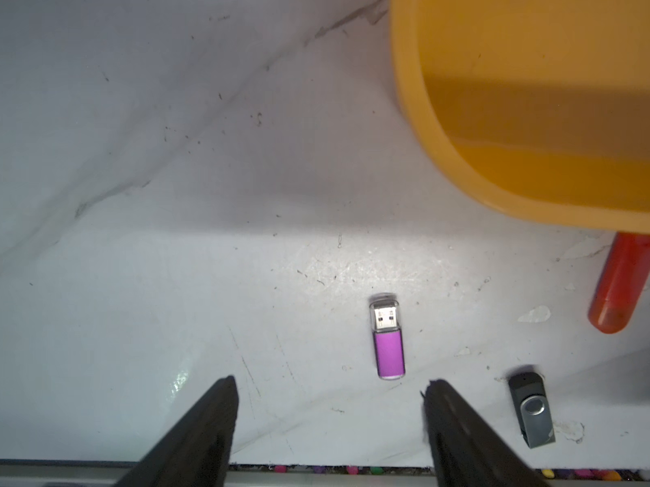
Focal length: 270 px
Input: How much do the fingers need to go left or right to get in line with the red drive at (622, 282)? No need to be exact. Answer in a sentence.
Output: Compared with the fingertips, the red drive at (622, 282) sits off to the side by 6 inches to the right.
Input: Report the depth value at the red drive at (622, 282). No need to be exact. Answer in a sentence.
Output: From the lens, the red drive at (622, 282) is about 6 inches away.
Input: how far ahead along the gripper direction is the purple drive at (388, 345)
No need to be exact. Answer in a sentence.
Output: Along the tool axis, the purple drive at (388, 345) sits beyond the tool tip by 2 inches.
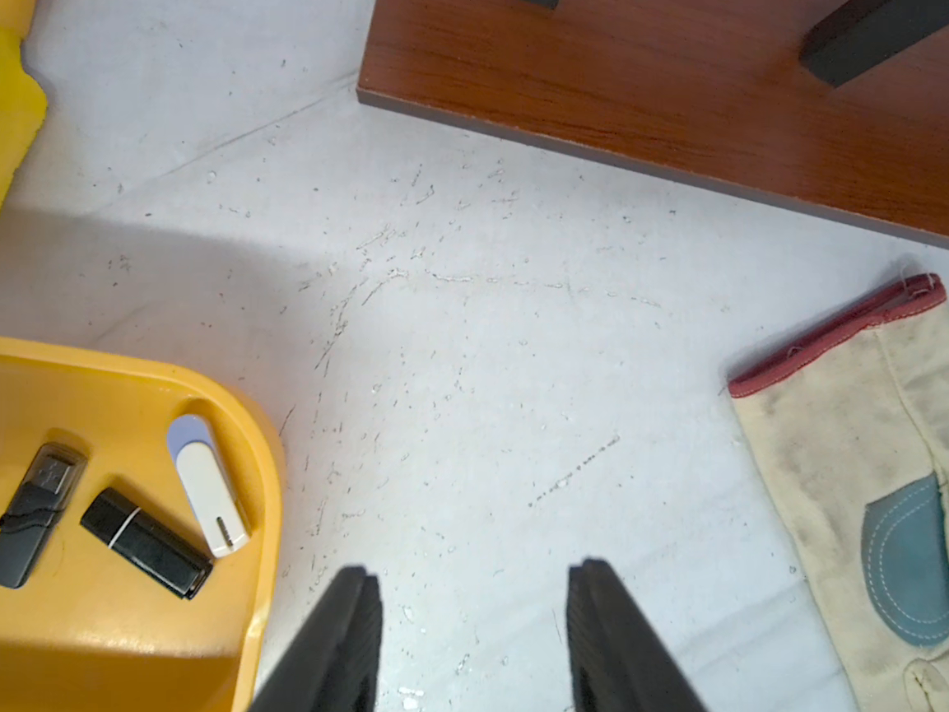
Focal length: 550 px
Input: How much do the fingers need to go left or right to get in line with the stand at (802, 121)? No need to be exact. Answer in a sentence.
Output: Compared with the fingertips, the stand sits off to the side by 7 inches to the right.
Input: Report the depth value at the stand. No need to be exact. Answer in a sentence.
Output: From the lens, the stand is about 11 inches away.
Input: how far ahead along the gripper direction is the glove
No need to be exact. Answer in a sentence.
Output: Along the tool axis, the glove sits beyond the tool tip by 6 inches.
